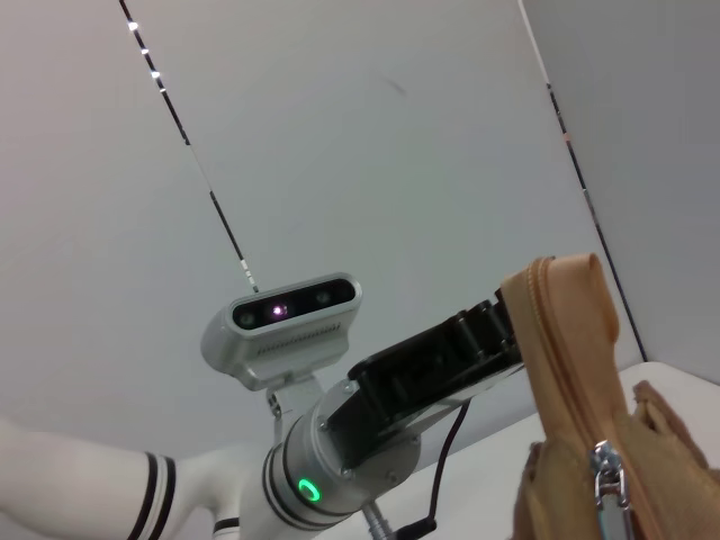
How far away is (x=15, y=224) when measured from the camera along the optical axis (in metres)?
0.721

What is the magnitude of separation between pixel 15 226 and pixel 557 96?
0.633m

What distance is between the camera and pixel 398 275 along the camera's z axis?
2.688 feet

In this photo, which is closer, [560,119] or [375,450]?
[375,450]

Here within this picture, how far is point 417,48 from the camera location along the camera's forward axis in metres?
0.801

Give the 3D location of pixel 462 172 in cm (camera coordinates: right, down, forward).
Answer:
(11.5, -12.1, 82.7)

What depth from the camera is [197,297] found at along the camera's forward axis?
0.767 meters

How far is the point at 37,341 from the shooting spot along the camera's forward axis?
73.5 cm

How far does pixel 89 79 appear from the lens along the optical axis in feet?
2.368

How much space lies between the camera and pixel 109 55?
72.4 centimetres

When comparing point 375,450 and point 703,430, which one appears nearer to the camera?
point 375,450

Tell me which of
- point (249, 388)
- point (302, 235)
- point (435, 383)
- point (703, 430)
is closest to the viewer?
point (435, 383)

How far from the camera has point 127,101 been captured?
0.732 m

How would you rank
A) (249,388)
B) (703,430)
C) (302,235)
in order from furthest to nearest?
(302,235), (703,430), (249,388)

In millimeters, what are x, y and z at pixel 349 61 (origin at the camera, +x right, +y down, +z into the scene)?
(-21, -241, 783)

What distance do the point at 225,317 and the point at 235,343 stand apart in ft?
0.056

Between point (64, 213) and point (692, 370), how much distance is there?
0.710 metres

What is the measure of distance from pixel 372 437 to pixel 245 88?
1.741 ft

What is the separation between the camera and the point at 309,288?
0.441 metres

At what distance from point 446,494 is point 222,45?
54.8 centimetres

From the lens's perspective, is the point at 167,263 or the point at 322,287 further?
the point at 167,263

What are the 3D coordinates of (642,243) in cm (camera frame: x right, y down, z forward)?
(31.3, -3.2, 78.1)

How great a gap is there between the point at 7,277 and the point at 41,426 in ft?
0.540
